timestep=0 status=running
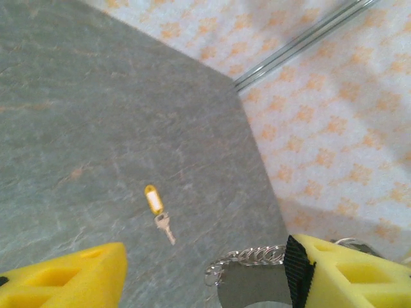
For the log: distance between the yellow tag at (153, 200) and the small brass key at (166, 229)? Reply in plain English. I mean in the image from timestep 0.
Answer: The yellow tag at (153, 200) and the small brass key at (166, 229) sit about 1.9 in from each other.
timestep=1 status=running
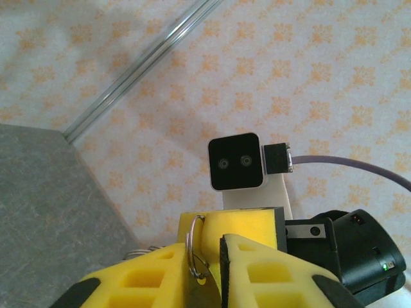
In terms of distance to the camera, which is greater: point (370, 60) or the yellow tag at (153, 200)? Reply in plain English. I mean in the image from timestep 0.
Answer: Given point (370, 60) and the yellow tag at (153, 200), the farther one from the lens is point (370, 60).
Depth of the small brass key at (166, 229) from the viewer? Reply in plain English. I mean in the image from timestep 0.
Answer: From where the picture was taken, the small brass key at (166, 229) is about 15.7 in away.
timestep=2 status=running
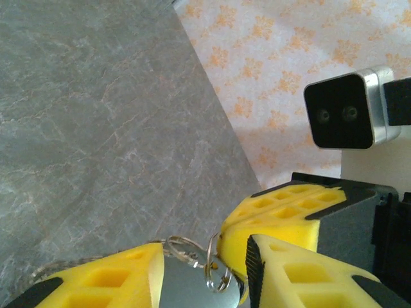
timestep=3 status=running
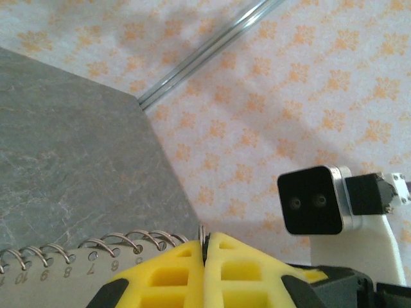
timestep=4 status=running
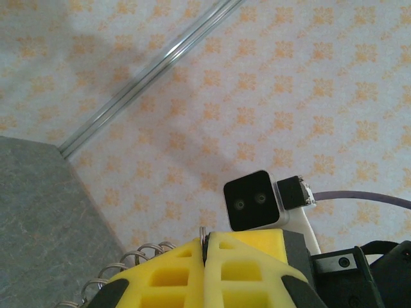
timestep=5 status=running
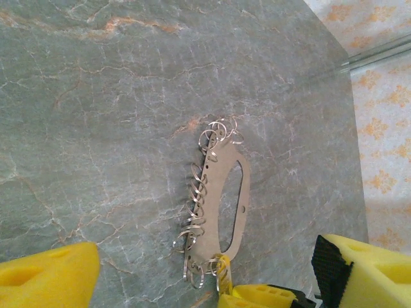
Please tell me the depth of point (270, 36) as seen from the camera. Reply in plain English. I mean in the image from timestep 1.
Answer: Looking through the camera, point (270, 36) is about 25.6 in away.
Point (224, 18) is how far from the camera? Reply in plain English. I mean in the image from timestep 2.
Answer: The scene depth at point (224, 18) is 24.2 in.
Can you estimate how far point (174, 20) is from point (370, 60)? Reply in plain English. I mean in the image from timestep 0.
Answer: The actual distance between point (370, 60) and point (174, 20) is close to 19.8 in.
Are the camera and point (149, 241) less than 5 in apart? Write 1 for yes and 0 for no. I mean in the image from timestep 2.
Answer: 0
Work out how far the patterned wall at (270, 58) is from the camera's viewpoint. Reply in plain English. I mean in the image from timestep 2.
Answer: The distance from the camera to the patterned wall at (270, 58) is 23.2 in.
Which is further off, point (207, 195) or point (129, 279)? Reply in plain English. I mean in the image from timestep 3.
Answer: Seen from the camera, of point (207, 195) and point (129, 279) the further one is point (207, 195).
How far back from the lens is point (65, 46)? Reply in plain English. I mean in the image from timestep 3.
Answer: The camera sees point (65, 46) at a depth of 19.3 in.
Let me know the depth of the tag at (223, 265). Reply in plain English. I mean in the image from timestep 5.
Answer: Looking through the camera, the tag at (223, 265) is about 10.1 in away.
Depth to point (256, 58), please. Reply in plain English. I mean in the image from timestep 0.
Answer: Measured from the camera, point (256, 58) is 31.1 in away.
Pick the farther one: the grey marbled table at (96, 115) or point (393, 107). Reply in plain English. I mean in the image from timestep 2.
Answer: Depth comparison of the grey marbled table at (96, 115) and point (393, 107): the farther is the grey marbled table at (96, 115).
